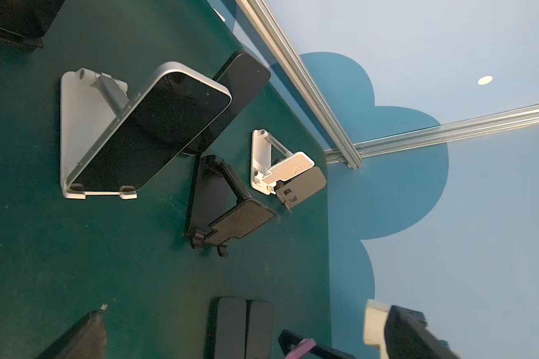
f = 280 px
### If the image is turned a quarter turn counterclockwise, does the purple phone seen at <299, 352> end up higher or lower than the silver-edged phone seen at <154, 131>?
higher

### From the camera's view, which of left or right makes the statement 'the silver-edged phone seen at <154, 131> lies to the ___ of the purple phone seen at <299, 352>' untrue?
right

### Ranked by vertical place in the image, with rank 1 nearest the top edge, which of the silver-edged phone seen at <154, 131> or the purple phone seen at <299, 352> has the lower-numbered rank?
the silver-edged phone

